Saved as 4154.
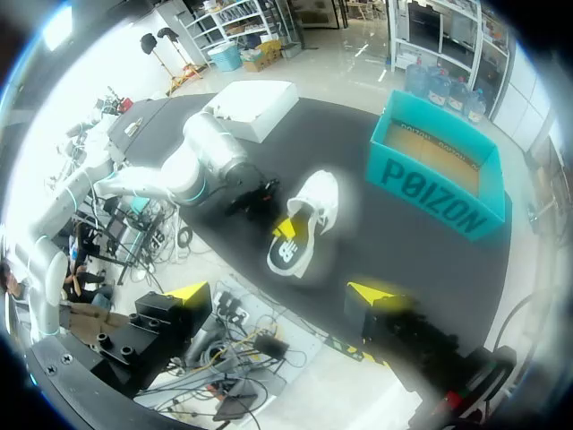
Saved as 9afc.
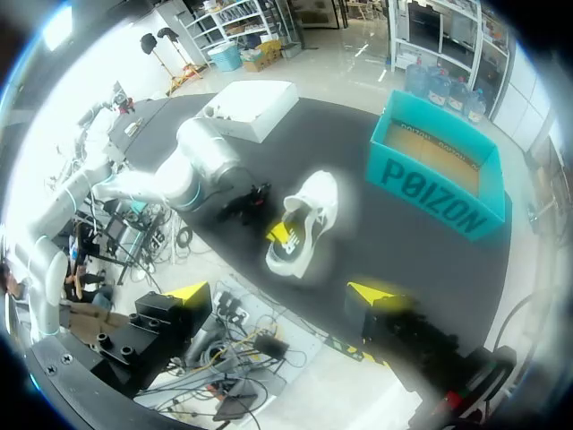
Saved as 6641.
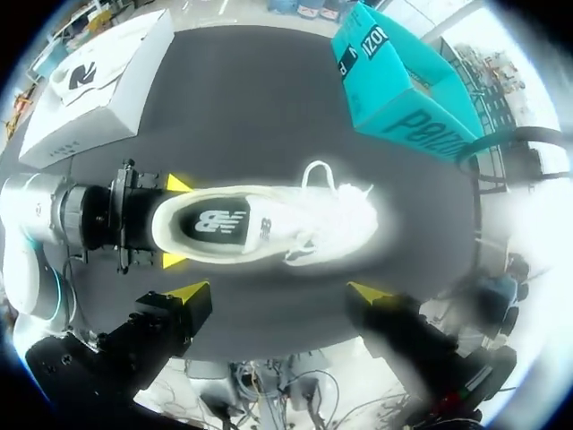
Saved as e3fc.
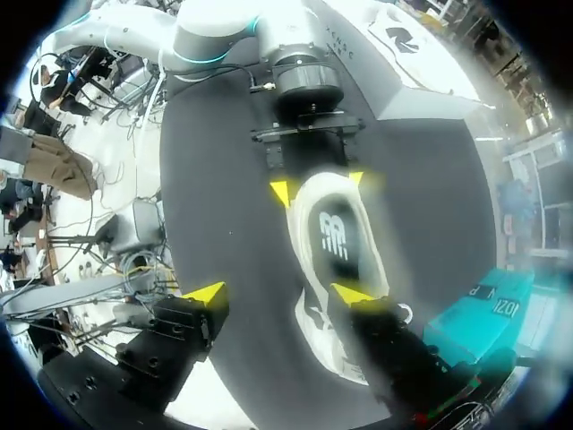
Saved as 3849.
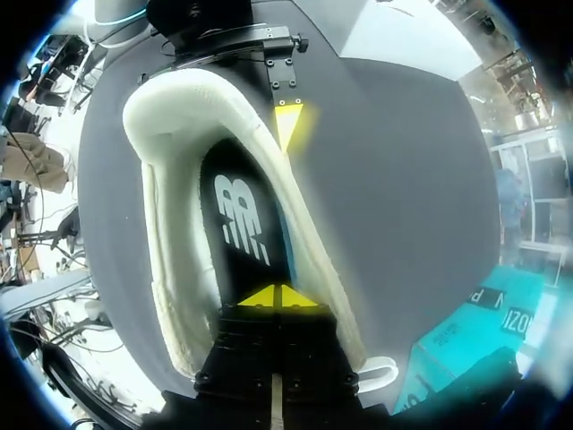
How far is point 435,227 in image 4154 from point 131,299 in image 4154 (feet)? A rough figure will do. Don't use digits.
eight feet
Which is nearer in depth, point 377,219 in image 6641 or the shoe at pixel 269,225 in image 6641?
the shoe at pixel 269,225 in image 6641
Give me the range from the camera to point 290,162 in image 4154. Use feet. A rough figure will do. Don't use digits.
two feet
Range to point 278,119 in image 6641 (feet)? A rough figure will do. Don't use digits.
one foot
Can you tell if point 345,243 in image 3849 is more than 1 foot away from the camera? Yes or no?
no
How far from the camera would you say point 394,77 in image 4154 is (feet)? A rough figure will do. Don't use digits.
six feet
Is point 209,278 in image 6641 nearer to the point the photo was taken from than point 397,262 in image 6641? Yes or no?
yes
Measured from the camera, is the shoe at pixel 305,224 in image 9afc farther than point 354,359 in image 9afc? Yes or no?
no
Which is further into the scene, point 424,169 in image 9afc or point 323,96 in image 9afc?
point 323,96 in image 9afc
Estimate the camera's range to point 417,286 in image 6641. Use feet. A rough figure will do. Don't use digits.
one foot
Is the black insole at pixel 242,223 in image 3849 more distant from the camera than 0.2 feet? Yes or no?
yes
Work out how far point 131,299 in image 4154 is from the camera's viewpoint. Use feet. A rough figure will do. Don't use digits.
five feet
